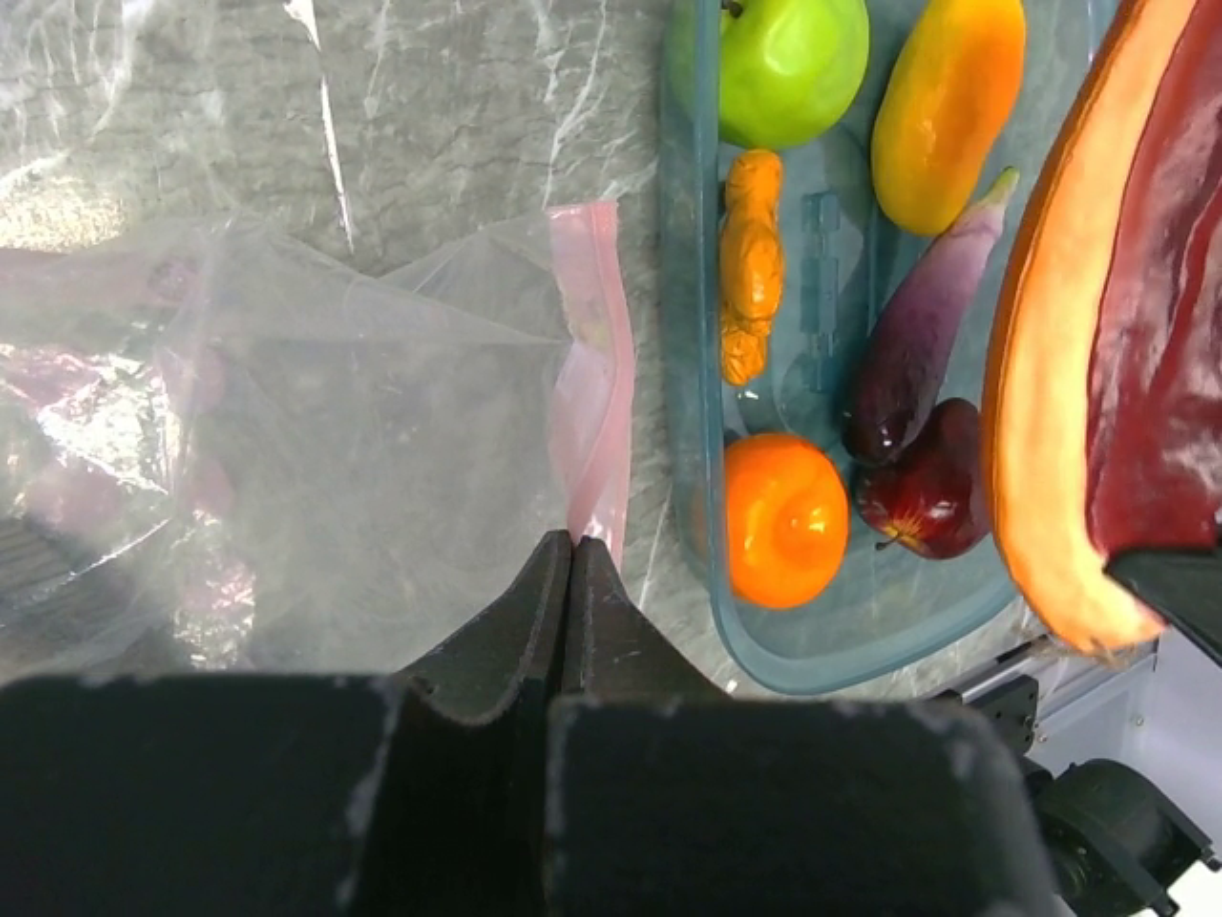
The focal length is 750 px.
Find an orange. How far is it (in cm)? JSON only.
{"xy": [787, 501], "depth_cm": 34.9}
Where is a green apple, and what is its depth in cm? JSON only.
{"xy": [795, 56], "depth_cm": 27.8}
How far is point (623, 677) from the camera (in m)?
0.080
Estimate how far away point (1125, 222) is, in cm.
22.4
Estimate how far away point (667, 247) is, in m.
0.345
